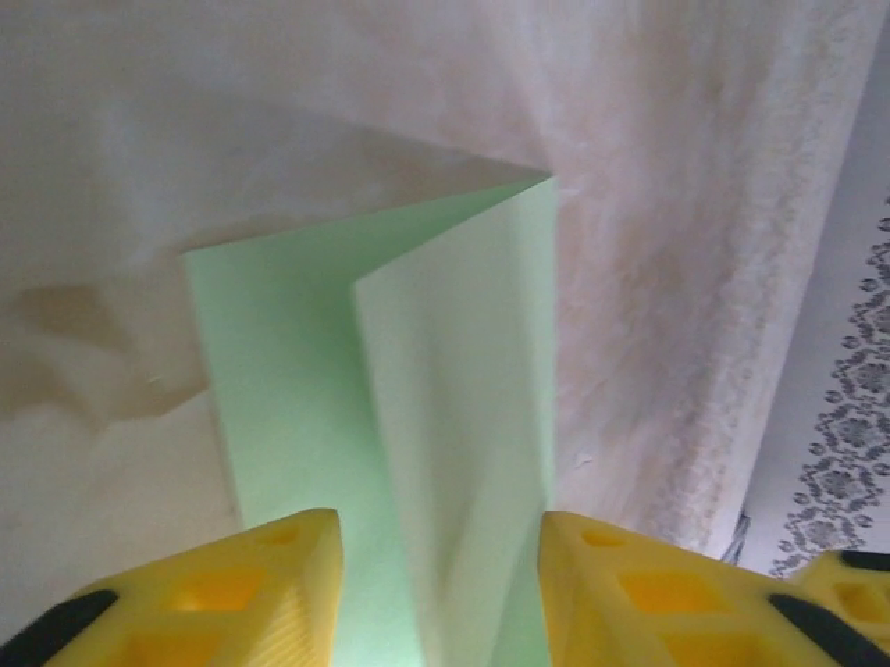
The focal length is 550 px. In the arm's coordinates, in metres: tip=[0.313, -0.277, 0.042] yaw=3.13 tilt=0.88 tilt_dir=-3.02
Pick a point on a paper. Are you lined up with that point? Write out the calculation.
Paper: pixel (417, 417)
Spot straight below the gripper: (337, 478)
Offset right in the image ~ 0.023 m
Offset up in the image ~ 0.005 m
Image right, in the arm's axes = (cos(yaw), sin(yaw)) = (cos(3.13), sin(3.13)) = (-1.000, 0.012)
Image up, in the arm's axes = (-sin(yaw), cos(yaw)) = (-0.012, -1.000)
Move = offset right * image right + offset up * image up = 0.023 * (-1.000, 0.012) + 0.005 * (-0.012, -1.000) = (-0.023, -0.005) m
Goal = tip + move = (0.313, -0.277) + (-0.023, -0.005) = (0.290, -0.282) m
Distance to move = sqrt((-0.023)**2 + (-0.005)**2) = 0.024 m
Lined up (within 0.02 m)? 0.024 >= 0.02, so no
